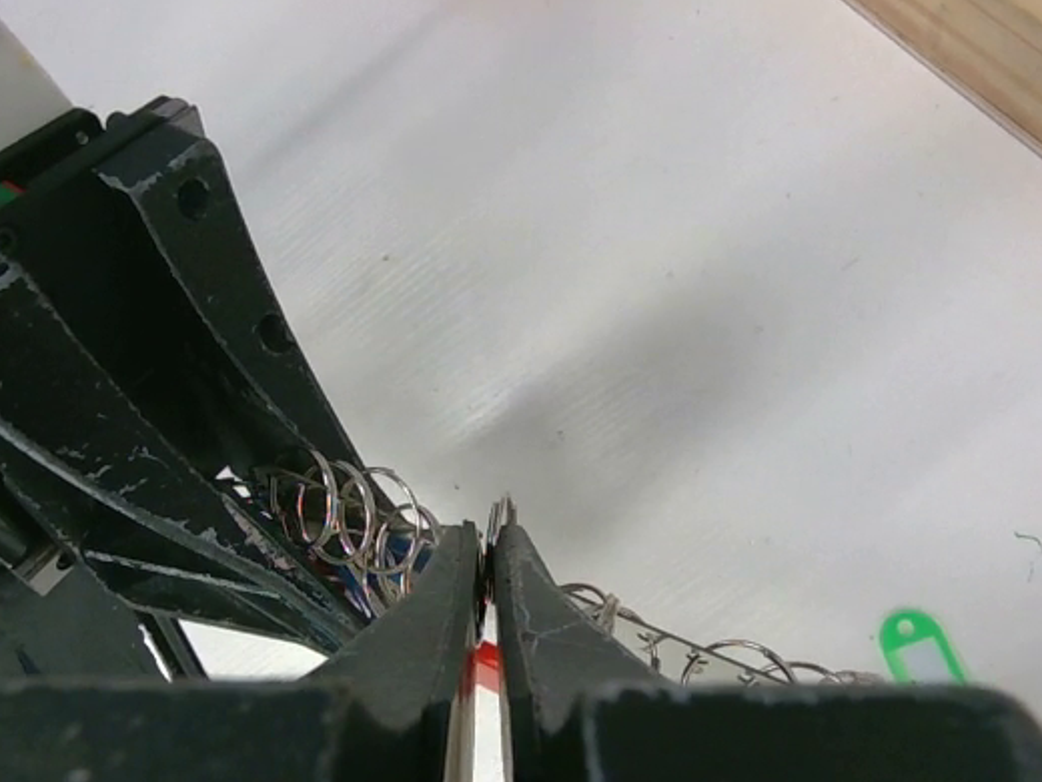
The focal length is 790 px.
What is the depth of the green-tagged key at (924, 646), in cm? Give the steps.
True span ≈ 2.3 cm
Edges: (882, 646), (950, 646)
Apparent span = 950 - 882 = 68 px
Depth = focal length * true span / apparent span = 790 * 2.3 / 68 = 26.7 cm
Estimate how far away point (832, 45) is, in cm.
32.7
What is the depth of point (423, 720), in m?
0.060
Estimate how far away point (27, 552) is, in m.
0.184
